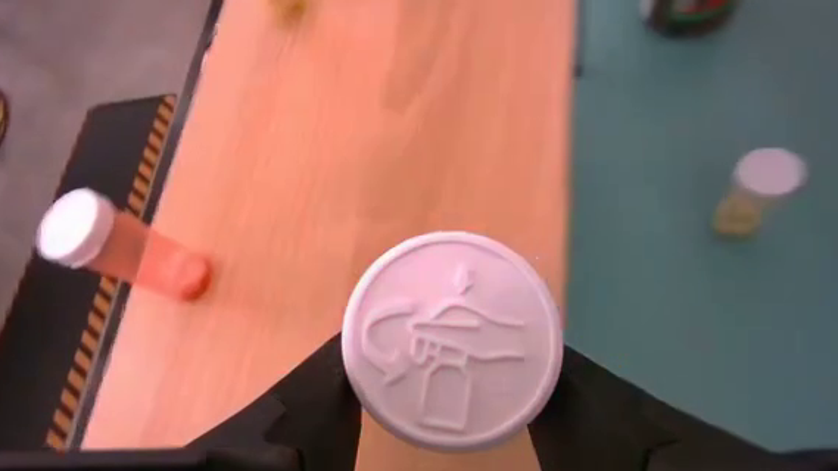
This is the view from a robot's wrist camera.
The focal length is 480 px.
Prompt: If you read the photo like a line of English text, does the pink bottle @ (122, 253) come before or after the middle?
Response: before

Prompt: To slide the pink bottle @ (122, 253) toward the centre of the photo, which side of it should you push on, left or right?
Response: left

Prompt: If fog creeps into the image from the top edge, which of the pink bottle @ (122, 253) or the white cap @ (452, 358) is swallowed first?
Response: the pink bottle

Prompt: Imagine walking toward the camera from a point far beyond both objects along its line of sight. Which would you reach first, the pink bottle @ (122, 253) or the white cap @ (452, 358)?
Response: the pink bottle

Prompt: A robot must accept the correct claim about distance to the camera. Which does it accept: the white cap @ (452, 358) is nearer or the pink bottle @ (122, 253) is nearer?
Response: the white cap is nearer

